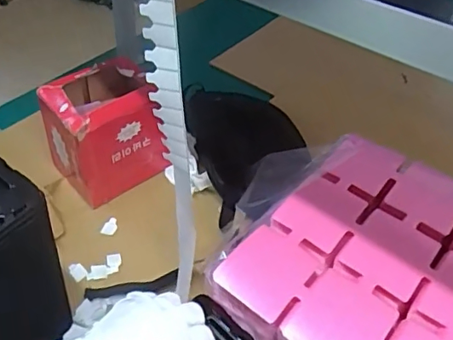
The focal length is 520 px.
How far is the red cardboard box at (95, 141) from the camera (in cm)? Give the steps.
Endpoints: (80, 69), (124, 193)
Actual size ≈ 20.5 cm
Apparent size = √((124 - 80)² + (193 - 69)²) = 132 px
Depth = focal length × actual size / apparent size = 520 × 20.5 / 132 = 80.8 cm
